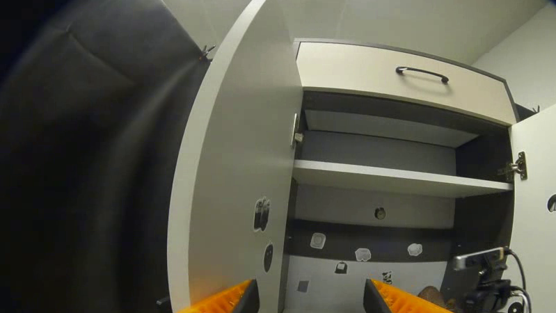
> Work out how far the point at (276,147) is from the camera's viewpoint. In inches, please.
I'd say 9.4 in.
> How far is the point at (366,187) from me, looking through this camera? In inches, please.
I'd estimate 19.2 in.
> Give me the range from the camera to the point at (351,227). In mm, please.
That's 540 mm.
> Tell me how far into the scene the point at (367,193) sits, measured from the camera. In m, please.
Maybe 0.553 m.
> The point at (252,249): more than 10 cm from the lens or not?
yes
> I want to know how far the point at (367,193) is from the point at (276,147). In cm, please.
approx 41.5 cm
